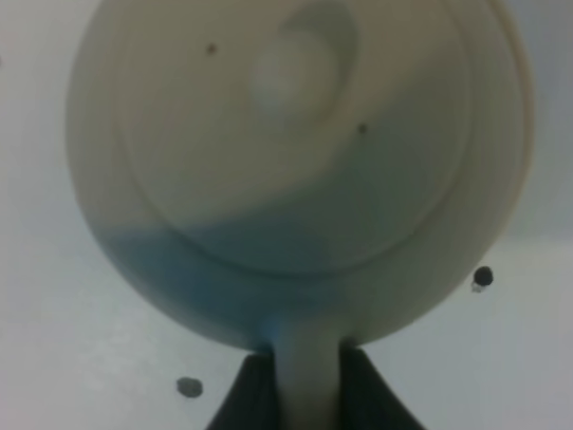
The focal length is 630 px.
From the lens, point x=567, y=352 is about 7 inches away.
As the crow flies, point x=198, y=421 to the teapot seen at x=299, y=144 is 4 inches.
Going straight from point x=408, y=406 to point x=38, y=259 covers 5 inches.
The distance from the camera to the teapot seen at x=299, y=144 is 6 inches.
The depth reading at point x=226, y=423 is 4 inches.
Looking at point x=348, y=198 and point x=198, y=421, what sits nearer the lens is point x=348, y=198.
